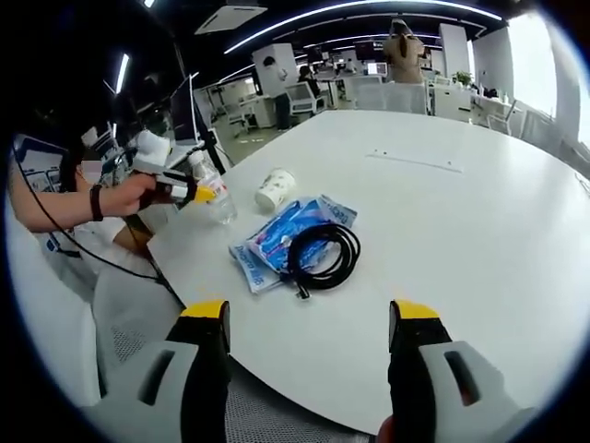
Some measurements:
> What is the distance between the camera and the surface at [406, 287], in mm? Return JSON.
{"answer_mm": 232}
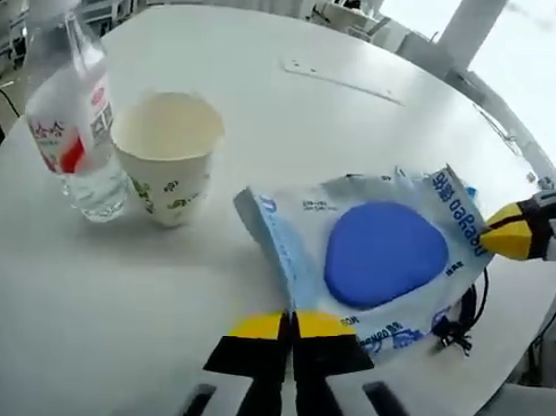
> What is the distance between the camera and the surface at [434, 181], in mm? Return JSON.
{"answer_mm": 182}
